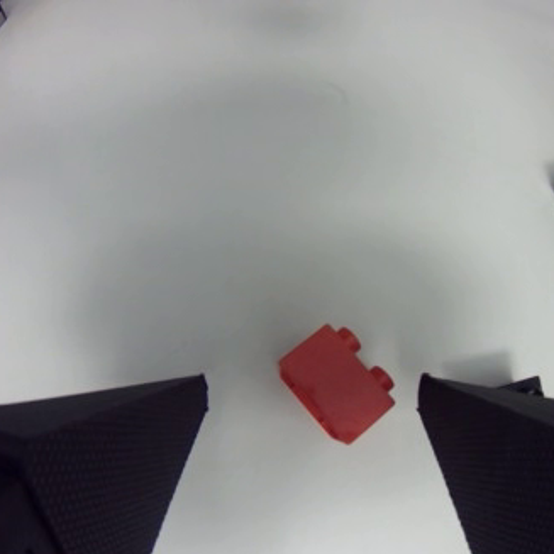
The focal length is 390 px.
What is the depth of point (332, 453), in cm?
13.0
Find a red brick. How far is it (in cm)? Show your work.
Location: (337, 382)
Endpoints: (303, 341), (374, 423)
Apparent size = √((374 − 303)² + (423 − 341)²) = 108 px
Actual size ≈ 3.1 cm
Depth = focal length × actual size ÷ apparent size = 390 × 3.1 ÷ 108 = 11.2 cm
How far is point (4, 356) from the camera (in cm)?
12.6
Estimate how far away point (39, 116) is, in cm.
17.0
